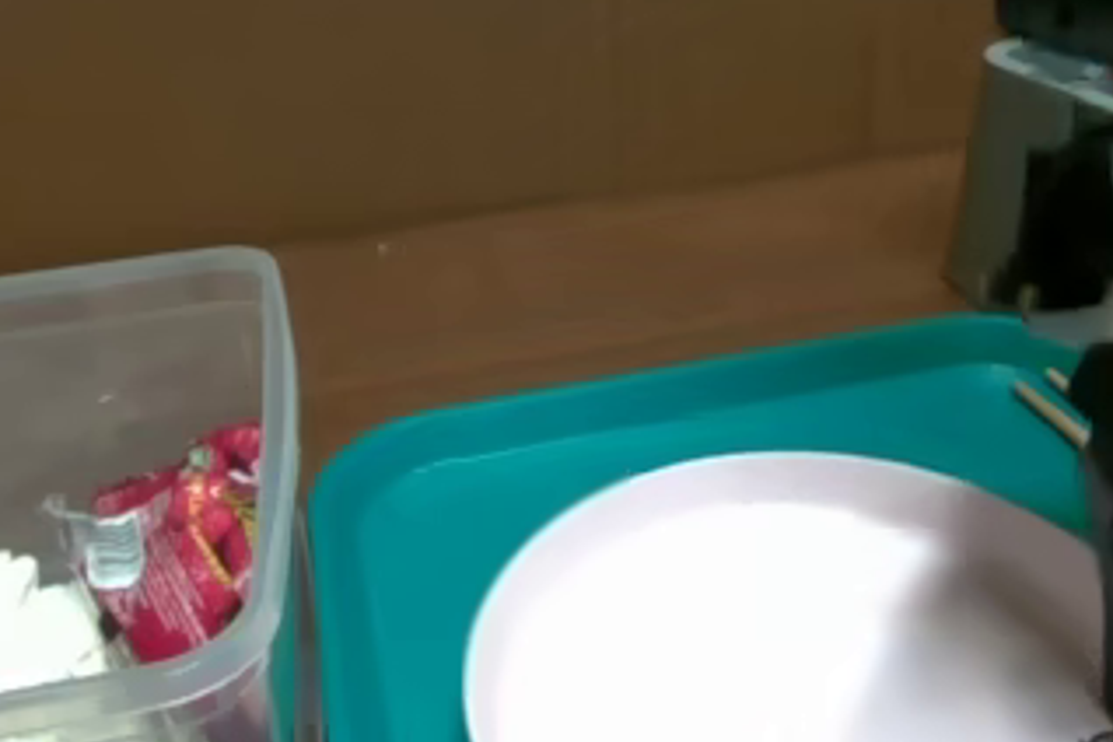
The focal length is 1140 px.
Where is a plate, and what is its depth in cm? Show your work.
Position in the image: (785, 652)
Endpoints: (466, 722), (1092, 732)
Span in the image = sqrt((1092 - 466)^2 + (732 - 722)^2) = 626 px
True span: about 15.7 cm
Distance from the camera = focal length * true span / span in the image = 1140 * 15.7 / 626 = 28.6 cm
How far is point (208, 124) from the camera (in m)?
0.575
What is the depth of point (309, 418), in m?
0.455
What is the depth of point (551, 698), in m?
0.302
